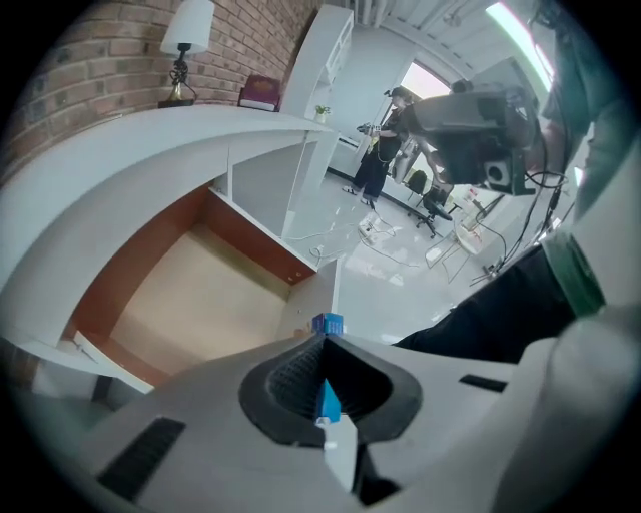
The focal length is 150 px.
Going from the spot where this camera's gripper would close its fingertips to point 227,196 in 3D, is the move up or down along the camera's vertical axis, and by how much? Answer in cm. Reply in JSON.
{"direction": "up", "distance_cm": 16.3}

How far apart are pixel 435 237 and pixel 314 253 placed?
92.79 inches

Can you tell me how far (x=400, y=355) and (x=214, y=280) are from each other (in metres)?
0.313

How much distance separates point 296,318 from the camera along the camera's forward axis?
281 millimetres

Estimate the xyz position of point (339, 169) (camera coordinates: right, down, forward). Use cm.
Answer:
(28.4, -151.4, 238.7)

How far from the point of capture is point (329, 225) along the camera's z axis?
1.352 meters

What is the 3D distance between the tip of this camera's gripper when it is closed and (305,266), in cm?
21.9

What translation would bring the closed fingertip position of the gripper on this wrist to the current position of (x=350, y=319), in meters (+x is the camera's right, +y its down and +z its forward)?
(0.154, 0.314, 0.732)

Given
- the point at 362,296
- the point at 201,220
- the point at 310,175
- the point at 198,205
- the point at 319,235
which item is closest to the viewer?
the point at 198,205

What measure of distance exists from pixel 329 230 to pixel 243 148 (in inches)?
43.44

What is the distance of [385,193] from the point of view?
2.552 metres

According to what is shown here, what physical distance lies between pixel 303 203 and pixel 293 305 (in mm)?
1311

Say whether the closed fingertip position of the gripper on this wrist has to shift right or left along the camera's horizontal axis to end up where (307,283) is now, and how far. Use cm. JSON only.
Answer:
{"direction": "left", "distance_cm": 4.1}

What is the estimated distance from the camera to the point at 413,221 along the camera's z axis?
7.594 ft

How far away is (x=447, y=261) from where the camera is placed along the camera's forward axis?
1.846m

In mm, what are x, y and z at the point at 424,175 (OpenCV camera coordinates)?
(1917, -1536, 2323)

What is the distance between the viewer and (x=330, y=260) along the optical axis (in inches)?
42.52

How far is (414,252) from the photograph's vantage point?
5.328 ft

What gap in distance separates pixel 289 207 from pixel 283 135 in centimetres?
84.2

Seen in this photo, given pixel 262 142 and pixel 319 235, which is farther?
pixel 319 235

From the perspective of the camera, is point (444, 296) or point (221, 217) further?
point (444, 296)

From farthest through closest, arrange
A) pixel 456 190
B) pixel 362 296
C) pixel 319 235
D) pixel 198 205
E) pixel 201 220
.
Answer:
pixel 456 190 → pixel 319 235 → pixel 362 296 → pixel 201 220 → pixel 198 205

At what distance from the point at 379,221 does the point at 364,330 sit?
4.542 ft

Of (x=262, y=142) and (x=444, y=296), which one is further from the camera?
(x=444, y=296)

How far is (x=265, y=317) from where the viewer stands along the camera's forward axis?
0.296 m

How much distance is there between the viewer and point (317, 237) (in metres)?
1.185

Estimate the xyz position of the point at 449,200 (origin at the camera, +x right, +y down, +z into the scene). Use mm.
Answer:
(2278, -1012, 2145)
